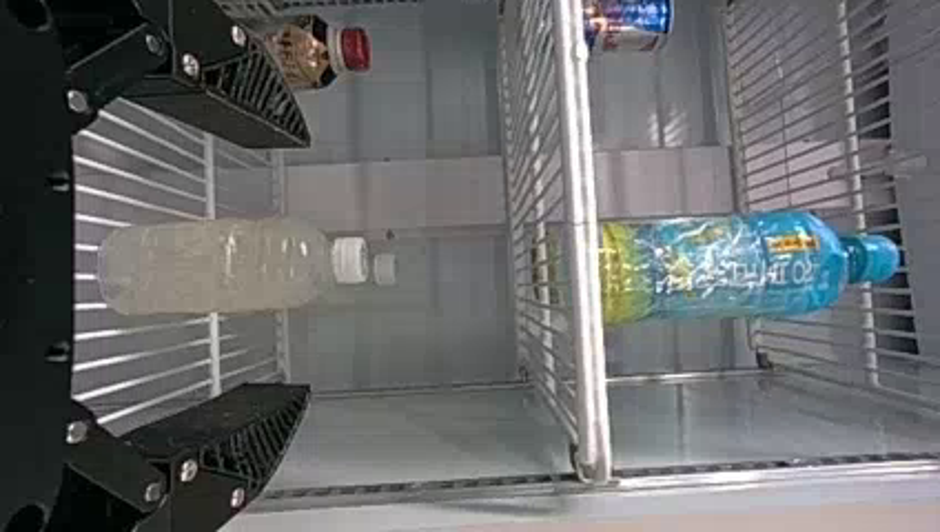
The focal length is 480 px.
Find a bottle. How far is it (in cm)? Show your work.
Pixel: (207, 267)
Edges: (98, 272), (368, 259)
Apparent span = sqrt((368 - 98)**2 + (272 - 259)**2) = 270 px
Actual span ~ 16.0 cm
Depth = focal length * actual span / apparent span = 480 * 16.0 / 270 = 28.4 cm
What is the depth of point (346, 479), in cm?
30.5
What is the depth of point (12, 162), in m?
0.07
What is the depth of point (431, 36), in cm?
60.7
